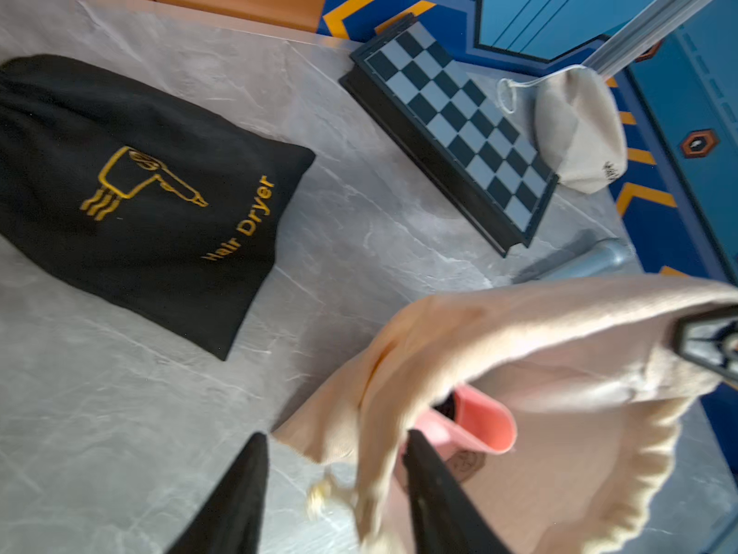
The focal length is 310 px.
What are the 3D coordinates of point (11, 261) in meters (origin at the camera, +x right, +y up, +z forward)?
(-0.269, 0.011, 0.206)

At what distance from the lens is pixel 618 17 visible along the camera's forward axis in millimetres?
598

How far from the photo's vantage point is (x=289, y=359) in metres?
0.282

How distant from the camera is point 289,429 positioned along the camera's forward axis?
26.0 centimetres

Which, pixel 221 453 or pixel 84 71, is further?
pixel 221 453

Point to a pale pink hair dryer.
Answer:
[480, 422]

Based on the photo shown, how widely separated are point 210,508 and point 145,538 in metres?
0.228

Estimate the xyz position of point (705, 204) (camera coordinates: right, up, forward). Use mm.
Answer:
(571, 117, 592)

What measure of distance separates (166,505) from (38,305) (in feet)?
0.552

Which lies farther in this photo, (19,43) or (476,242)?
(476,242)

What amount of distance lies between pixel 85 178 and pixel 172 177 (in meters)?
0.050

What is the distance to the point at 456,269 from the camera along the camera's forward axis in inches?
15.98

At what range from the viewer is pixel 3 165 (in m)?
0.167

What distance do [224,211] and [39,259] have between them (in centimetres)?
12.5

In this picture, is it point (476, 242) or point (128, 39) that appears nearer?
point (128, 39)

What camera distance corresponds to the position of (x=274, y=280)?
0.295 meters

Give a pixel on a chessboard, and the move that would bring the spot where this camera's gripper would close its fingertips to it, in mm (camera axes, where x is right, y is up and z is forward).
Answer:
(455, 120), offset (123, 245, 330)

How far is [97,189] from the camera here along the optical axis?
17.5cm

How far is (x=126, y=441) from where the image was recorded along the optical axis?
0.213 metres
